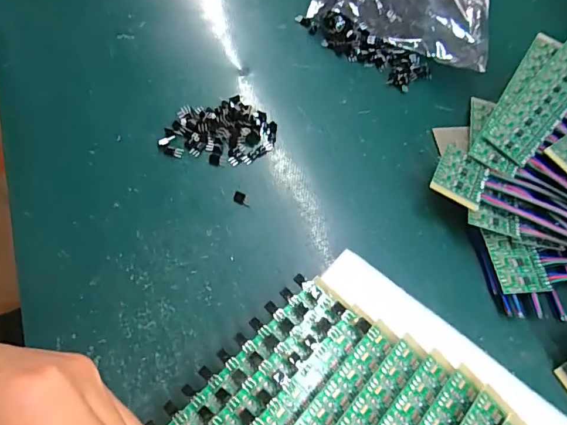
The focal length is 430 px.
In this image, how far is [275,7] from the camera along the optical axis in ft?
1.28

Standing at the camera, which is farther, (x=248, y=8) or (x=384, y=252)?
(x=248, y=8)

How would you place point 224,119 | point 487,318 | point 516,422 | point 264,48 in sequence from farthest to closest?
point 264,48
point 224,119
point 487,318
point 516,422

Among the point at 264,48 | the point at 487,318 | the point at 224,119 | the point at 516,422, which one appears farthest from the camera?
the point at 264,48

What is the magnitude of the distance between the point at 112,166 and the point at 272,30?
0.18 metres

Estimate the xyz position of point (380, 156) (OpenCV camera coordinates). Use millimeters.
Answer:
(69, -39, 321)

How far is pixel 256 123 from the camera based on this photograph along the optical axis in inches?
12.61

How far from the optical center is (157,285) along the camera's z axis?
0.25 m

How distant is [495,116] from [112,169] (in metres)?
0.26

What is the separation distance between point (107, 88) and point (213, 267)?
0.547 feet

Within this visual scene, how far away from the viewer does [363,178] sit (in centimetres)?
31.0

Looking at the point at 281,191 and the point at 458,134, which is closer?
the point at 281,191

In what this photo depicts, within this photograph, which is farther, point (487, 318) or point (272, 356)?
point (487, 318)

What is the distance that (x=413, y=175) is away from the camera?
31.4 centimetres

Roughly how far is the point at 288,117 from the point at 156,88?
10.2 centimetres

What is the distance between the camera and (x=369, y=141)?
0.33 meters

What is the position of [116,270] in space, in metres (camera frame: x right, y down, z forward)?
(-0.101, 0.035, 0.256)

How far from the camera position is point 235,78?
34.0 centimetres

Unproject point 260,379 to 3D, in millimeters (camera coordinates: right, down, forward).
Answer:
(-12, 85, 215)

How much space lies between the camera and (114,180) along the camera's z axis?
287mm

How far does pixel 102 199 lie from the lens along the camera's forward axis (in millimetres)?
280

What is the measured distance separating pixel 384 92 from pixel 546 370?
0.22 meters

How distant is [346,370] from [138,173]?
184 millimetres
